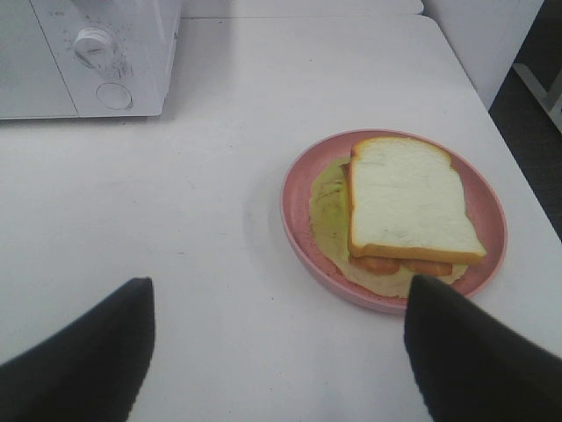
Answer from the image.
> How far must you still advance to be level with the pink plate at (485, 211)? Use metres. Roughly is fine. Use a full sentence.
Only counting the approach direction, the pink plate at (485, 211) is forward of the fingertip plane by 0.29 metres.
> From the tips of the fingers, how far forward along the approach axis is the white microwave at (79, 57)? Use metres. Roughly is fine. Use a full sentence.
Along where the gripper points, the separation between its tips and the white microwave at (79, 57) is 0.35 metres.
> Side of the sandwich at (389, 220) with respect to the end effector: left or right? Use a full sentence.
Relative to the end effector, the sandwich at (389, 220) falls on the right.
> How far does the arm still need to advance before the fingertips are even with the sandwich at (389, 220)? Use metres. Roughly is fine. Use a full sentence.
The forward distance from the fingertips along the tool axis to the sandwich at (389, 220) is 0.24 metres.
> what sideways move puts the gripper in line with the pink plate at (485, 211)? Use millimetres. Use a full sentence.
The lateral shift required before the jaws line up with the pink plate at (485, 211) is 204 millimetres to the right.
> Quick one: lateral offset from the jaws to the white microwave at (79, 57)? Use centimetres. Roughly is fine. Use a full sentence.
To line the gripper up with the white microwave at (79, 57), it needs to move 19 centimetres to the left.
